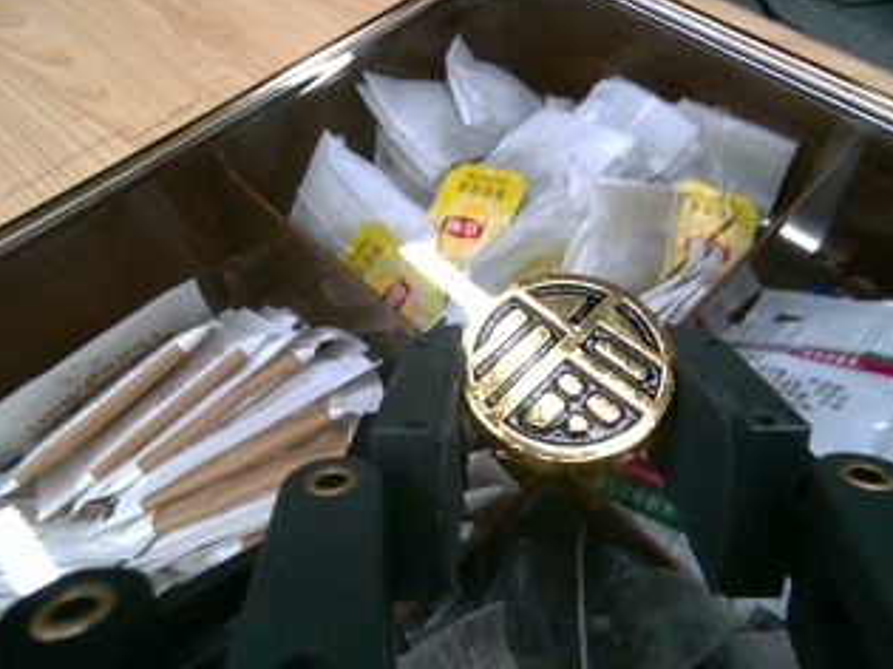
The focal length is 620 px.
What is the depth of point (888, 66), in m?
1.285
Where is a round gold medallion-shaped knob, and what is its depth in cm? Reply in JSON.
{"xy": [585, 409], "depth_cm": 8.3}
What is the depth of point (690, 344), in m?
0.090
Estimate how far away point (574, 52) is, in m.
0.208
